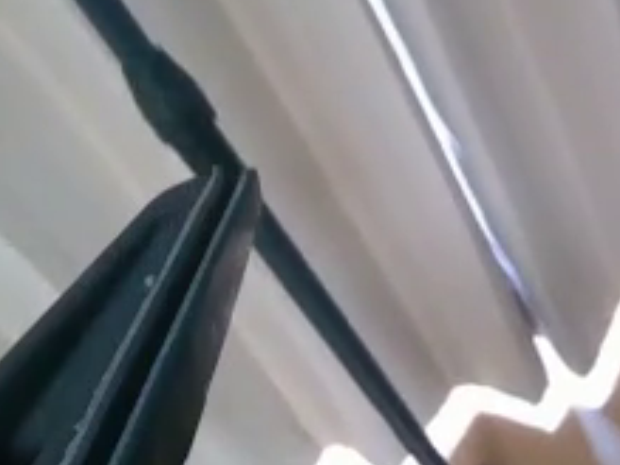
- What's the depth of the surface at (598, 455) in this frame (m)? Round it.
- Approx. 1.13 m.
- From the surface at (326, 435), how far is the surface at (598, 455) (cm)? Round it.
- Approx. 35 cm.
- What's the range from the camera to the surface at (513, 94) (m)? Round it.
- Approx. 0.87 m.
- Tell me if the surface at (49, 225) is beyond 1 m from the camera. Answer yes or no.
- No.
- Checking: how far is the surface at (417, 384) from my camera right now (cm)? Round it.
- Approx. 111 cm.
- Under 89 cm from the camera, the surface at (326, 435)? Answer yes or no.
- No.
